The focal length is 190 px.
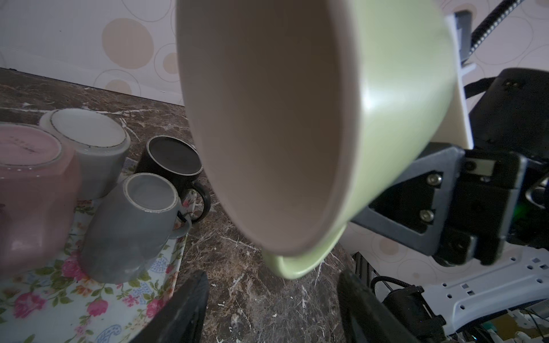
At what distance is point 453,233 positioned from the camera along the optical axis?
0.386 feet

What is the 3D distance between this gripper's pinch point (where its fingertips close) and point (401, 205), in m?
0.099

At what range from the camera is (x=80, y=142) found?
213 mm

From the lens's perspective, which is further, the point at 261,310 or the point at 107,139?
the point at 261,310

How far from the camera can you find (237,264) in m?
0.338

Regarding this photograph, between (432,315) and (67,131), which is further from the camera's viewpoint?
(432,315)

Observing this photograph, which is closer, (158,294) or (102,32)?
(158,294)

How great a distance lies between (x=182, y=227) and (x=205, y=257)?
6.3 centimetres

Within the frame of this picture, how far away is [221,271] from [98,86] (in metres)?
0.491

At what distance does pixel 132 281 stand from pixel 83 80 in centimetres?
44.8

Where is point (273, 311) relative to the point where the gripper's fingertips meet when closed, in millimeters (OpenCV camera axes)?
(2, 167, 225)

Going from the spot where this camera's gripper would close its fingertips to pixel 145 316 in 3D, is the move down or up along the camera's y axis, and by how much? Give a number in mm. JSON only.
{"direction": "down", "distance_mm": 100}

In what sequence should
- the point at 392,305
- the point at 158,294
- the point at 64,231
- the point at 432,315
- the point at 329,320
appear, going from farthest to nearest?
1. the point at 329,320
2. the point at 392,305
3. the point at 432,315
4. the point at 158,294
5. the point at 64,231

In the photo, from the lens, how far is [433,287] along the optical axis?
34.9cm

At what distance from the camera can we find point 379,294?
488 millimetres

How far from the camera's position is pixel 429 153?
0.111 m

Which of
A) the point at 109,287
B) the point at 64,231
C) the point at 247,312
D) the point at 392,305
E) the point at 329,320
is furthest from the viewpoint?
the point at 329,320

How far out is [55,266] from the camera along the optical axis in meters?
0.196

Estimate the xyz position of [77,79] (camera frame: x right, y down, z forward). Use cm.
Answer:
(-42.4, -18.8, 41.7)

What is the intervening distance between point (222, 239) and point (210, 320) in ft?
0.400

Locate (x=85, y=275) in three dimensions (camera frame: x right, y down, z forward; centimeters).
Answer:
(-20.0, 10.4, 20.5)

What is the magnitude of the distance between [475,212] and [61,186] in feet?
0.982

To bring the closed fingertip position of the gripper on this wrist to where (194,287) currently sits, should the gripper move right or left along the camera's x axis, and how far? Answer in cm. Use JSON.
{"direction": "left", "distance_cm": 3.1}

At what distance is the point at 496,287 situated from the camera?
12.16 inches

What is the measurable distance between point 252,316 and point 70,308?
0.694 feet

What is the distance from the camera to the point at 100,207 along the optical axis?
19.5 centimetres

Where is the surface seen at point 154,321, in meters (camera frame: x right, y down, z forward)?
(-0.039, 0.046, 0.064)
